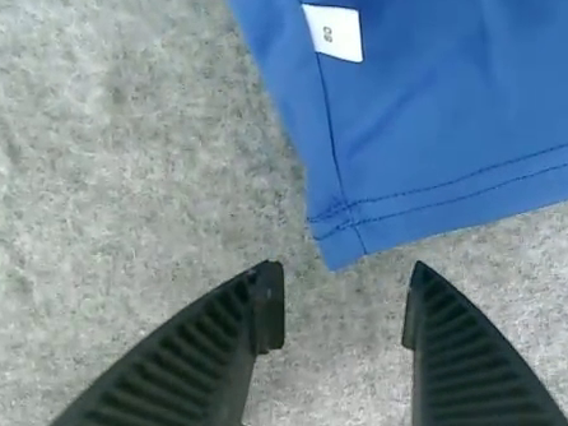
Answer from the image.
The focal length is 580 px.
Q1. Depth estimate for the small white label located at (x=333, y=26), please. No need to be exact. Reply in plain English.
A1. Approximately 6 inches.

Q2. Can you tell whether the small white label located at (x=333, y=26) is broader than 1 inch? Reply YES or NO.
A2. NO.

